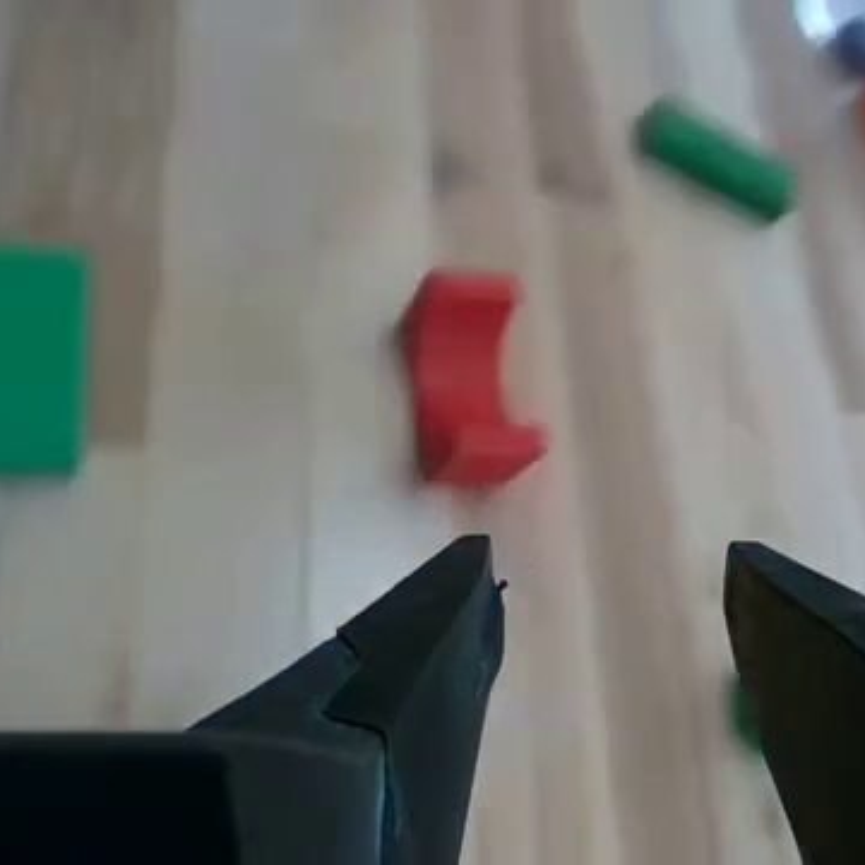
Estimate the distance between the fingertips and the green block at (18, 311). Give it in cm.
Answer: 18
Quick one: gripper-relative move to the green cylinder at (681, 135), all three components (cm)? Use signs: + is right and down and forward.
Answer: 5, -6, 26
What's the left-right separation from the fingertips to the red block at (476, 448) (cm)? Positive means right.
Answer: -3
